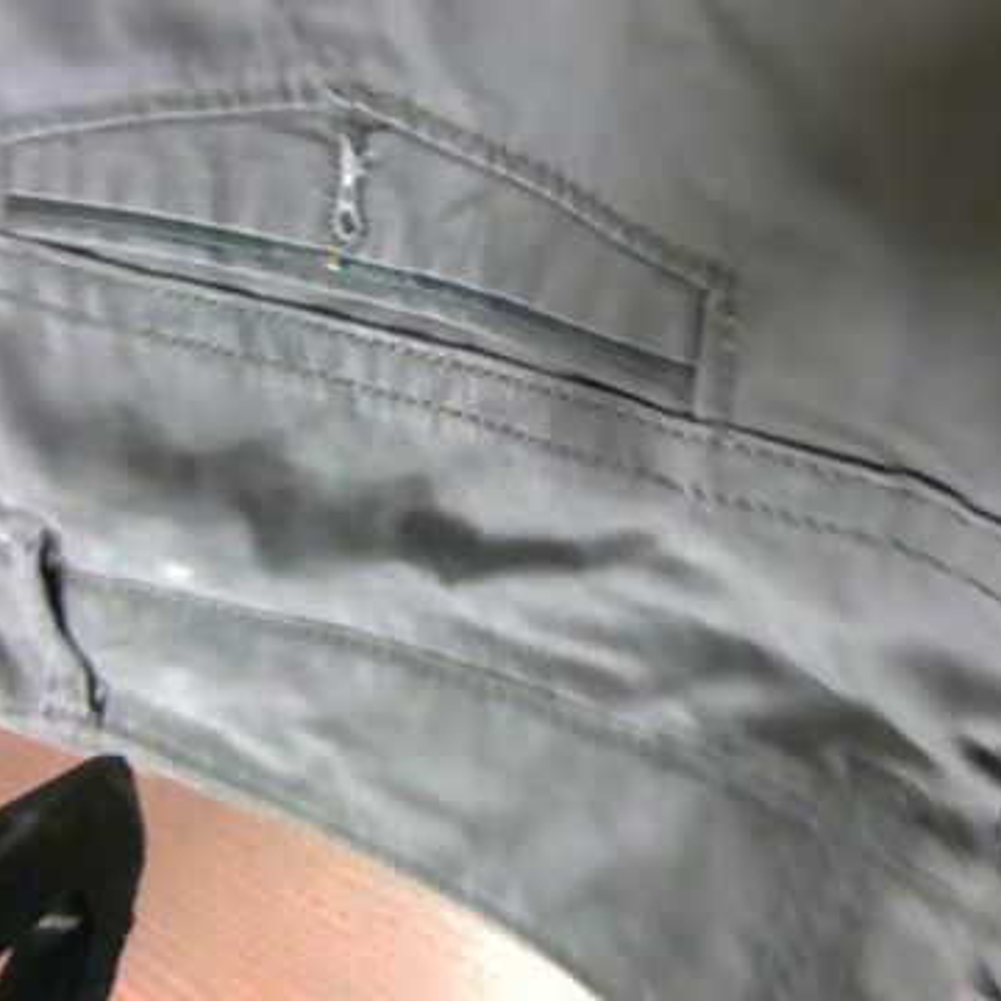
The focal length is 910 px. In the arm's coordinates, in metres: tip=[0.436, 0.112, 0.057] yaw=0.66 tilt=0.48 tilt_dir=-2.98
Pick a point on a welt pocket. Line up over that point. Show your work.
Welt pocket: pixel (310, 196)
Going straight down, the gripper lands at: (725, 634)
Offset right in the picture ≈ -0.070 m
Offset up in the picture ≈ 0.072 m
Picture right, in the arm's axes = (cos(yaw), sin(yaw)) = (cos(0.66), sin(0.66)) = (0.790, 0.613)
Picture up, in the arm's axes = (-sin(yaw), cos(yaw)) = (-0.613, 0.790)
Move = offset right · picture right + offset up · picture up = -0.070 · (0.790, 0.613) + 0.072 · (-0.613, 0.790) = (-0.099, 0.014) m
Target = tip + move = (0.436, 0.112) + (-0.099, 0.014) = (0.337, 0.126) m
Distance to move = √((-0.099)² + 0.014²) = 0.100 m
Lined up before the move (within 0.02 m)? 0.100 ≥ 0.02, so no
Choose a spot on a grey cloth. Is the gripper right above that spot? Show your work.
Grey cloth: pixel (613, 407)
Going straight down, the gripper lands at: (725, 634)
Offset right in the picture ≈ -0.018 m
Offset up in the picture ≈ 0.038 m
Picture right, in the arm's axes = (cos(yaw), sin(yaw)) = (cos(0.66), sin(0.66)) = (0.790, 0.613)
Picture up, in the arm's axes = (-sin(yaw), cos(yaw)) = (-0.613, 0.790)
Move = offset right · picture right + offset up · picture up = -0.018 · (0.790, 0.613) + 0.038 · (-0.613, 0.790) = (-0.038, 0.019) m
Target = tip + move = (0.436, 0.112) + (-0.038, 0.019) = (0.398, 0.131) m
Distance to move = √((-0.038)² + 0.019²) = 0.042 m
Lined up (within 0.02 m)? 0.042 ≥ 0.02, so no
